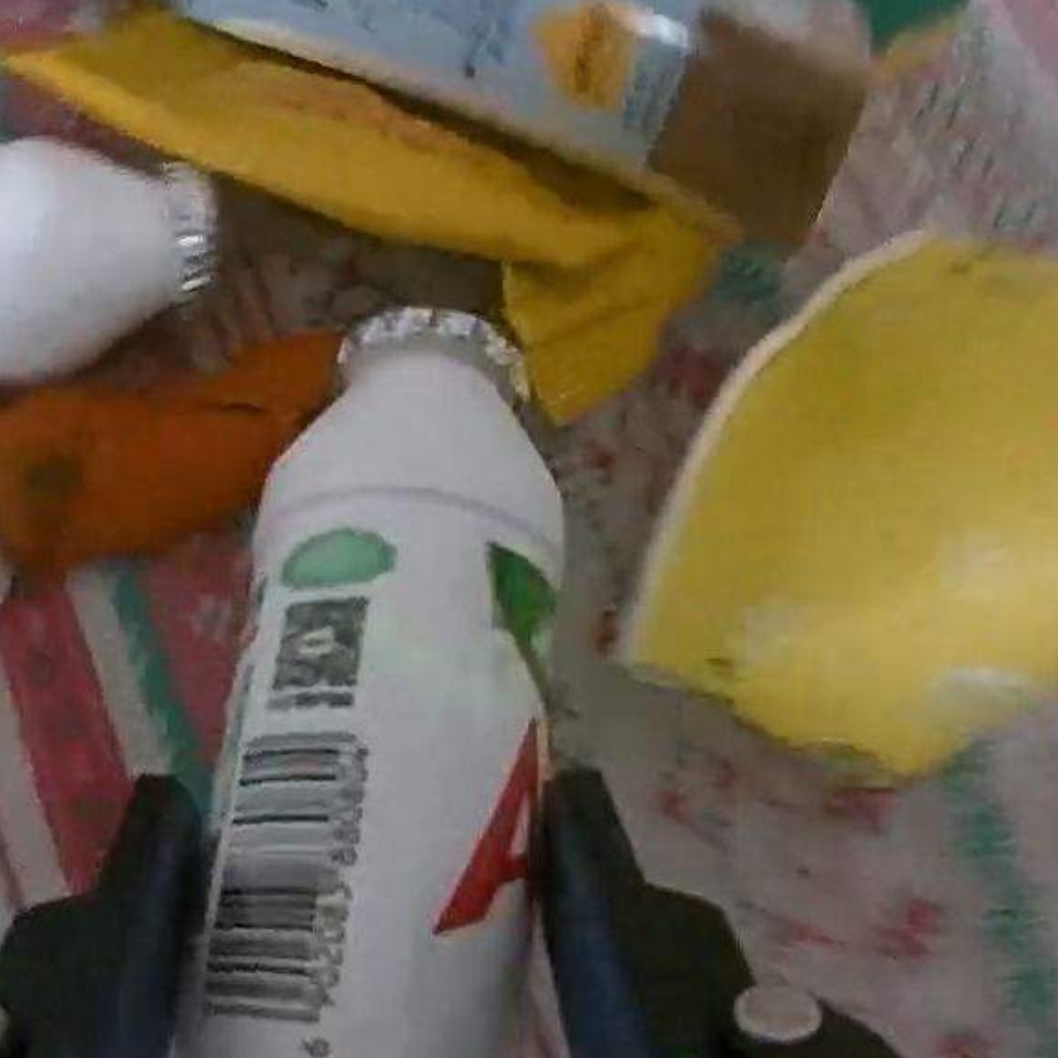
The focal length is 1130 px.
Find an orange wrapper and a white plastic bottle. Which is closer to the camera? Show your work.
Orange wrapper: at (118, 460), depth ~ 16.2 cm
White plastic bottle: at (385, 768), depth ~ 10.4 cm
Depths: 10.4 < 16.2
Answer: white plastic bottle
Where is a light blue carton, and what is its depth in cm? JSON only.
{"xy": [468, 10], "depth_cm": 16.3}
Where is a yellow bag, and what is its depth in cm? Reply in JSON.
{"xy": [413, 138], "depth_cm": 17.0}
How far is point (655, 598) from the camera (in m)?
0.165
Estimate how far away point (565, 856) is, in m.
0.103
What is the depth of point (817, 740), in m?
0.156
